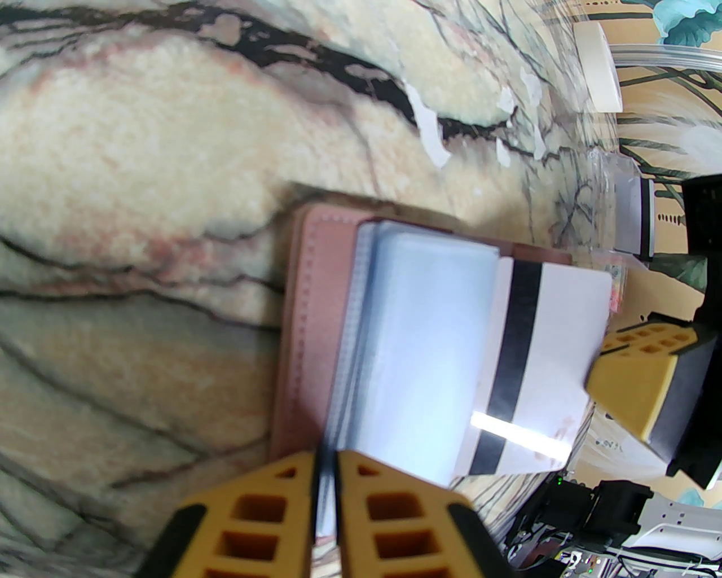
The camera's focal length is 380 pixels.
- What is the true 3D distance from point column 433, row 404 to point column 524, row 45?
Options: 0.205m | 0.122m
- 0.205m
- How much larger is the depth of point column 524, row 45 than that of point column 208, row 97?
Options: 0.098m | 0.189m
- 0.098m
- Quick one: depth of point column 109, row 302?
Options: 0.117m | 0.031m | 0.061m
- 0.061m
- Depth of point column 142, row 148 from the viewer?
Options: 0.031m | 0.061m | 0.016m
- 0.061m
